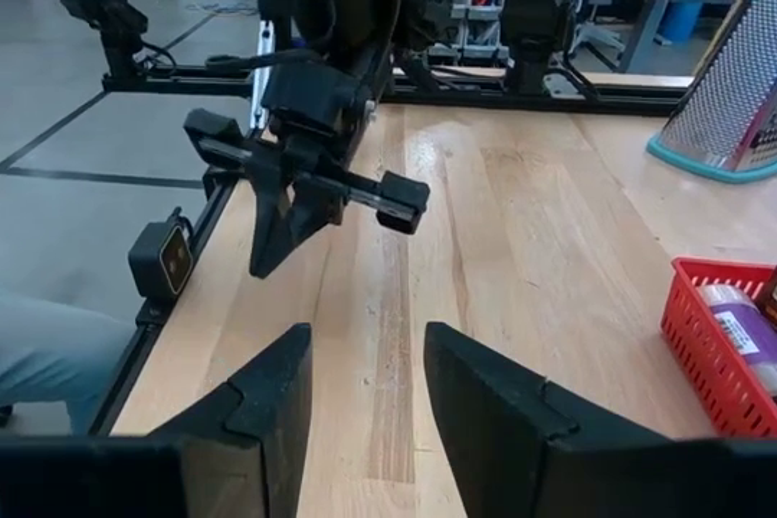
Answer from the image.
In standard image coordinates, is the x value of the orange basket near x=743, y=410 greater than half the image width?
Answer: Yes.
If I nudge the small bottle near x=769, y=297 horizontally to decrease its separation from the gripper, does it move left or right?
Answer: Left.
